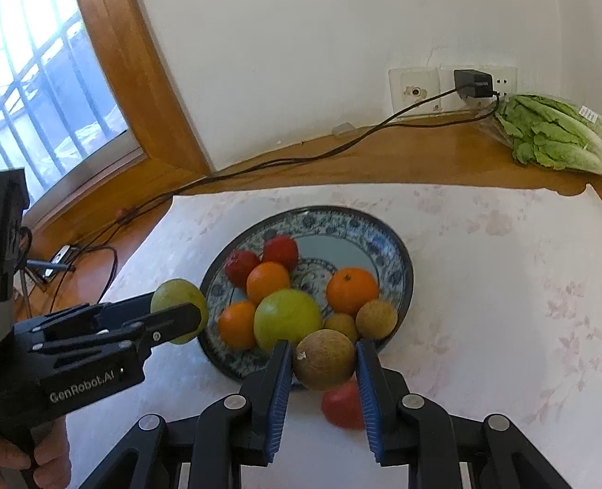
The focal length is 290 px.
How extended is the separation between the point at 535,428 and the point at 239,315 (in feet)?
0.686

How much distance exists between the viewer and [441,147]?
1.156 ft

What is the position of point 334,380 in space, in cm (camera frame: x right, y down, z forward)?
(1.3, 5.4, 10.4)

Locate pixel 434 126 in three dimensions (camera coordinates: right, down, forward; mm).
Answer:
(189, -177, 360)

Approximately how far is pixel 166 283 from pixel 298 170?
269 millimetres

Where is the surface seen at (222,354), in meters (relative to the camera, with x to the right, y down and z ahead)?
(-0.058, 0.078, 0.193)

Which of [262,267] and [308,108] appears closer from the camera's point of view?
[262,267]

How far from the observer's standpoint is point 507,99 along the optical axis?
30.0 cm

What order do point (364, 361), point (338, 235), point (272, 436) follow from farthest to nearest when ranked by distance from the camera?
point (338, 235)
point (364, 361)
point (272, 436)

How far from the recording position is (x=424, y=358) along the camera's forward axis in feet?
0.531

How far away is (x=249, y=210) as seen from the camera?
354mm

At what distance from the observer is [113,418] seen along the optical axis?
18.5cm

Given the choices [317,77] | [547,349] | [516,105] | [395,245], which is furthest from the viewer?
[317,77]

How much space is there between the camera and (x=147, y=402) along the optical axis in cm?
19.0

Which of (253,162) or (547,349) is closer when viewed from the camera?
(547,349)

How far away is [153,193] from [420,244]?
461 mm

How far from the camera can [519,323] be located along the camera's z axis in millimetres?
151

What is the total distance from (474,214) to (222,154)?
0.407 metres

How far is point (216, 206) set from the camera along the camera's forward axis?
0.386 meters

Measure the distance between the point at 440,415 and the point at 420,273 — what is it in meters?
0.160

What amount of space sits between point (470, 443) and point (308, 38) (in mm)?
483

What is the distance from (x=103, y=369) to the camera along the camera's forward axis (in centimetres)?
9.1

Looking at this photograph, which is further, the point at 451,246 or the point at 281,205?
the point at 281,205
